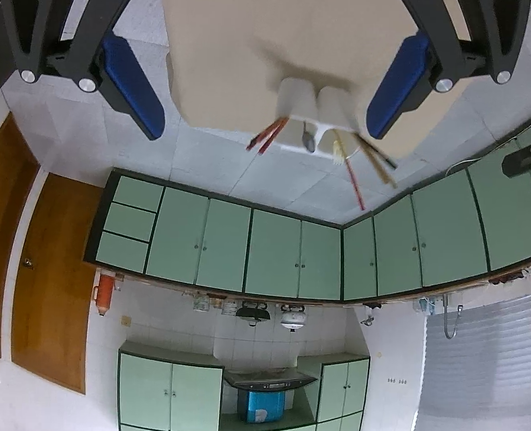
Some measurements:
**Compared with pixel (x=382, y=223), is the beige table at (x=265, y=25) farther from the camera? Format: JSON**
{"estimate": false}

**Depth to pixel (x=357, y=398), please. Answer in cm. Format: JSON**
{"estimate_cm": 186}

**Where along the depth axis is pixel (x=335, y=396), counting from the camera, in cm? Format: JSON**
{"estimate_cm": 179}

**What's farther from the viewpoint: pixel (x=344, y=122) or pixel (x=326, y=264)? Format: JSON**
{"estimate": "pixel (x=326, y=264)"}

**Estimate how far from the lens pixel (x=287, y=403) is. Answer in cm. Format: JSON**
{"estimate_cm": 199}

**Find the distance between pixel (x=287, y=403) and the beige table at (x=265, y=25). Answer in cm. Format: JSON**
{"estimate_cm": 280}

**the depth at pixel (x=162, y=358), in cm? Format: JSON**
{"estimate_cm": 145}

